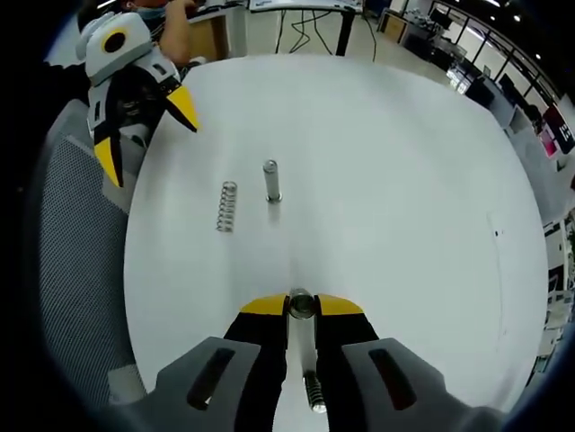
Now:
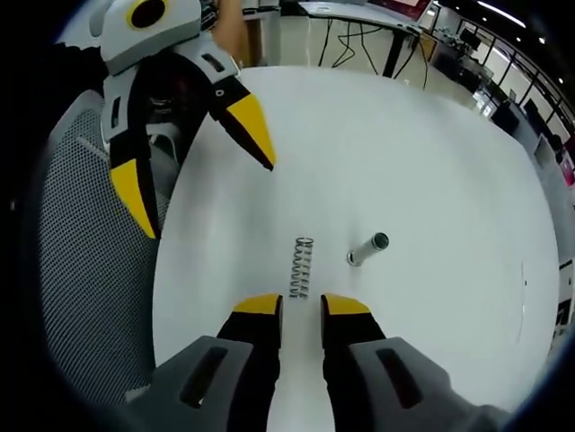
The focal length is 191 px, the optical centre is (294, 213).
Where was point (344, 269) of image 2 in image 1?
[263, 206]
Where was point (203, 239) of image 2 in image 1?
[160, 199]
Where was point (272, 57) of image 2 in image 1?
[237, 48]
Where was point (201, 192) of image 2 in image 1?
[160, 166]
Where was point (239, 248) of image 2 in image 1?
[184, 200]
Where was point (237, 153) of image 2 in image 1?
[187, 133]
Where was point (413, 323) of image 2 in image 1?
[340, 256]
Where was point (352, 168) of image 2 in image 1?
[276, 130]
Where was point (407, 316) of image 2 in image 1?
[331, 248]
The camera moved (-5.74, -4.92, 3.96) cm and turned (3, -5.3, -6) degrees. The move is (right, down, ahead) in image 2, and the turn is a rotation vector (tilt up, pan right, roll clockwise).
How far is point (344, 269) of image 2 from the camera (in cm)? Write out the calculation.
Match in image 1: (263, 206)
Lens distortion: small
Without the rotation = (263, 206) rotated by (-3, 5.3, 6) degrees = (281, 214)
Shift in x = 281 - 344 = -63 px
Pixels from centre = 281 - 294 = -13 px
Depth = (focal length * move right - pixels from centre * move ahead) / shift = (191 * (-5.74) - (-13) * 3.96) / (-63) = (-1096.34 - (-51.48)) / (-63) = -1044.86 / (-63) = 16.6 cm
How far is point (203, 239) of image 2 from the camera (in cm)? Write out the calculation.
Match in image 1: (160, 199)
Lens distortion: too large to triangulate
Estimated depth: about 17.0 cm
